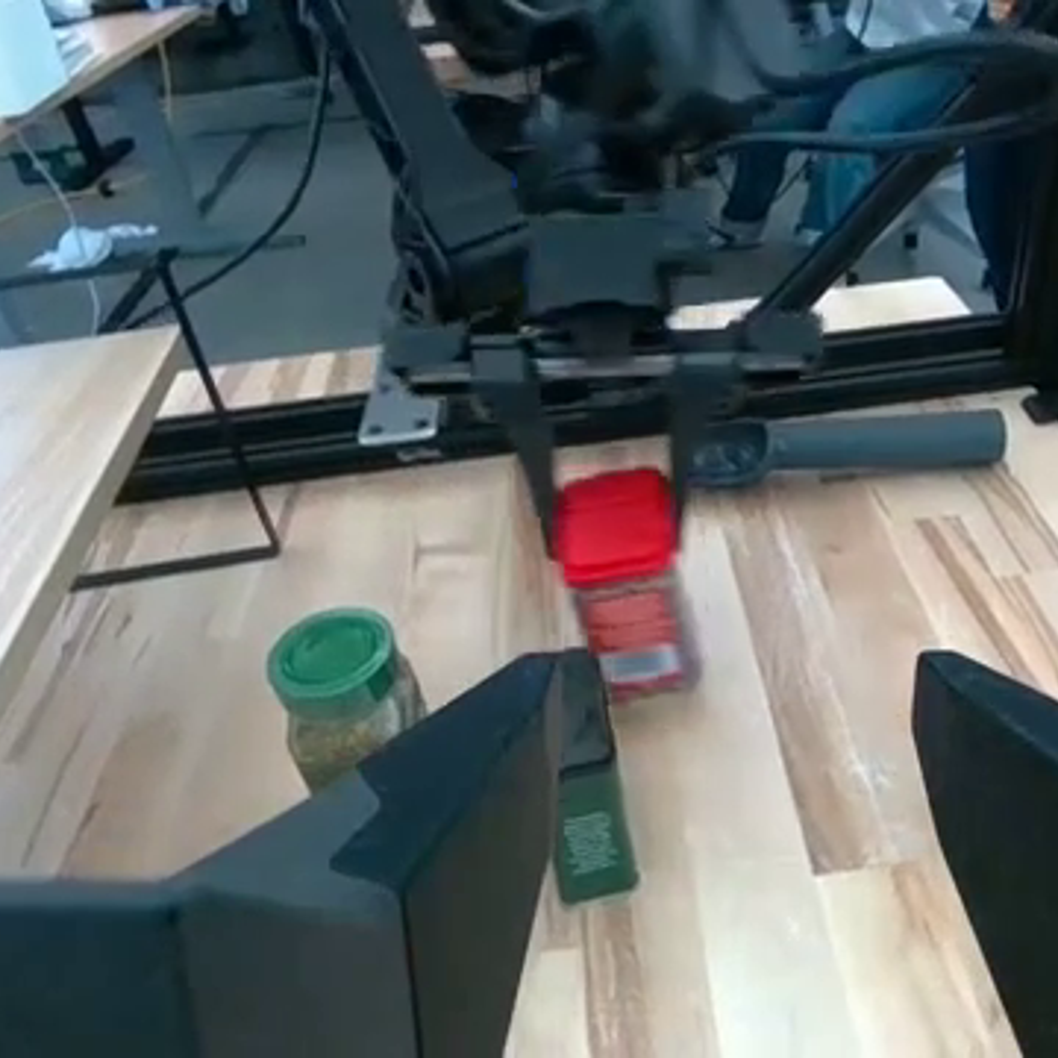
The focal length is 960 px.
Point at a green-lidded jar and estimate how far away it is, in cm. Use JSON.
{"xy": [342, 677], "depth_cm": 33.1}
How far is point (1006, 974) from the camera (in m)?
0.086
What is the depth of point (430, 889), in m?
0.062
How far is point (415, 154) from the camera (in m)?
0.365
